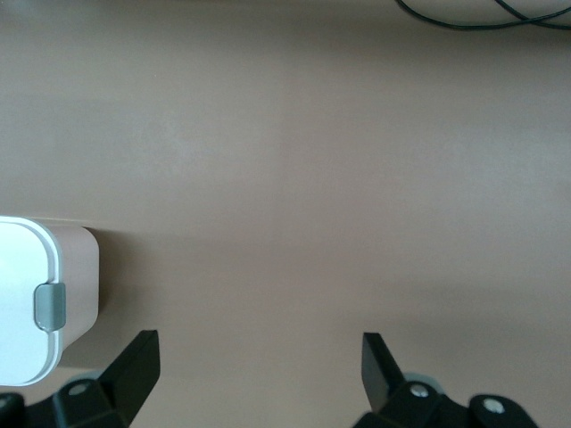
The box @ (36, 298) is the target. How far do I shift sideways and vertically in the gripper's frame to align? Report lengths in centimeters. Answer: left: 31.9, down: 8.3
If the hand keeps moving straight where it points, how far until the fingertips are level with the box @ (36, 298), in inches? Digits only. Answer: 11.2
